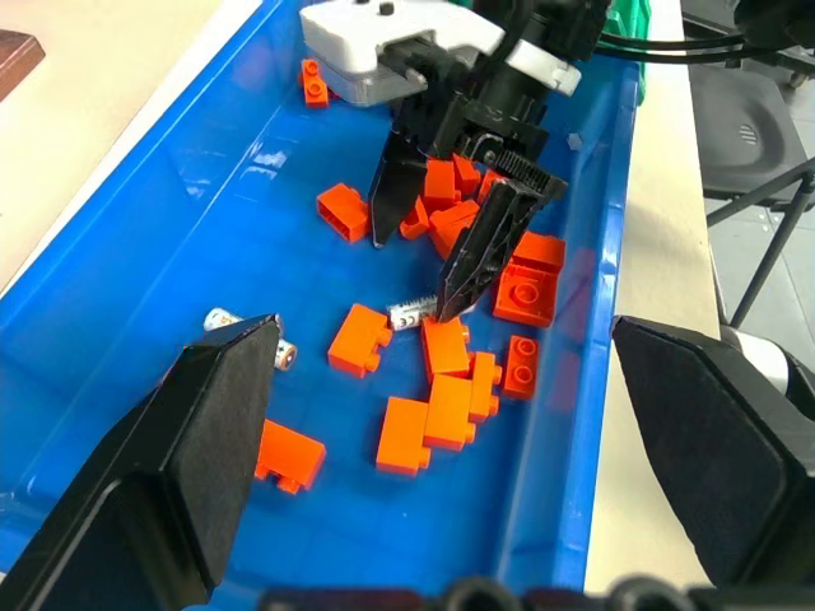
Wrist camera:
Estimate the physical length of the orange studded plastic block seen at (363, 331) from the picture.
A: 1.8 cm B: 3.1 cm
B
The orange studded plastic block seen at (363, 331): how wide?
A: 1.9 cm B: 0.4 cm C: 0.9 cm D: 0.2 cm
A
